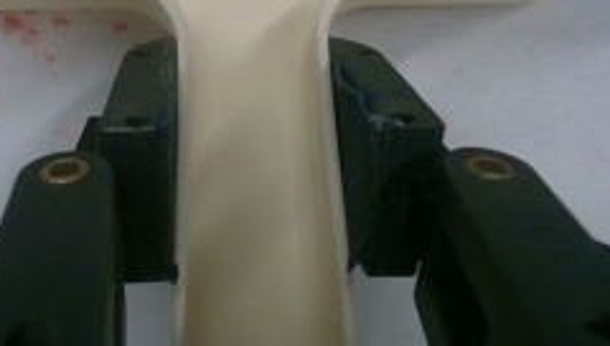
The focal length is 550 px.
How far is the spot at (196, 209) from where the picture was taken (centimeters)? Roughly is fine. approximately 9 centimeters
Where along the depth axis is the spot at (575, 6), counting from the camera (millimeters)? approximately 127 millimeters
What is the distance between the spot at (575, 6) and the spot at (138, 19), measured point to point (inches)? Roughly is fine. approximately 4 inches
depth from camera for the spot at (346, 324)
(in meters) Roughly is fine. approximately 0.08 meters
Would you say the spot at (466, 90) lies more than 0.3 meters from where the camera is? no
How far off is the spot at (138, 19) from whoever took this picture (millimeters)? approximately 108 millimeters
